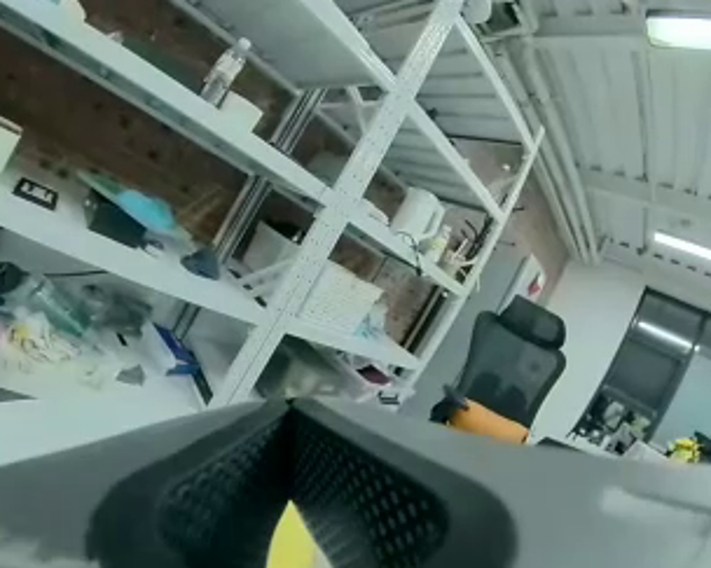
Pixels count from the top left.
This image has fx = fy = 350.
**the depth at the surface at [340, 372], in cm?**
I'd estimate 148.2 centimetres.

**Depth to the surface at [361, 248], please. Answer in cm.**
About 203.6 centimetres.

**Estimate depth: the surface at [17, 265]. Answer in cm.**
I'd estimate 87.5 centimetres.

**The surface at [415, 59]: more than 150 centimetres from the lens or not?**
nope

